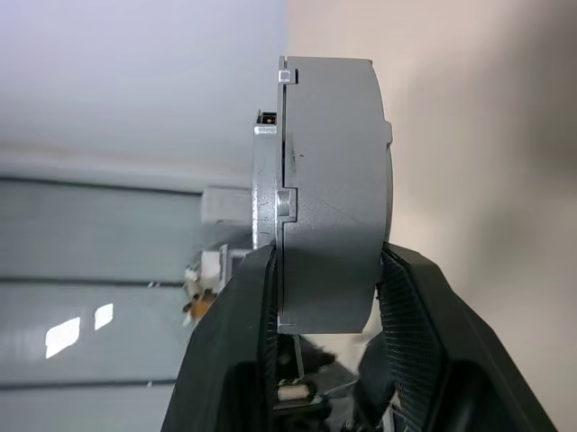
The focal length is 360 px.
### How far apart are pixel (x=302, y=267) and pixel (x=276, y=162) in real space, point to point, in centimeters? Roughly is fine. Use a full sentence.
Going straight from pixel (x=302, y=267) to pixel (x=276, y=162) covers 3 cm.

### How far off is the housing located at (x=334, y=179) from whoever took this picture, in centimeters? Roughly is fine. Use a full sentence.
From where the picture was taken, the housing located at (x=334, y=179) is about 9 cm away.

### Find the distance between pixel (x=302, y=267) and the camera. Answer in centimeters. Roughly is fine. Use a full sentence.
The scene depth at pixel (x=302, y=267) is 9 cm.

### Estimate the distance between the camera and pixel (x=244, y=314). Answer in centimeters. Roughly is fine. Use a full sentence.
Along the camera's viewing axis, pixel (x=244, y=314) is 7 cm out.

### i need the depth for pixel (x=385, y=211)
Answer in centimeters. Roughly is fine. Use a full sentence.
From the lens, pixel (x=385, y=211) is about 9 cm away.

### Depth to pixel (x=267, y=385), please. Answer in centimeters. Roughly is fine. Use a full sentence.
From the viewpoint of this photo, pixel (x=267, y=385) is 6 cm away.

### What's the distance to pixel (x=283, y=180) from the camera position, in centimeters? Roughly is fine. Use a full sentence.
Judging by eye, pixel (x=283, y=180) is 9 cm from the camera.

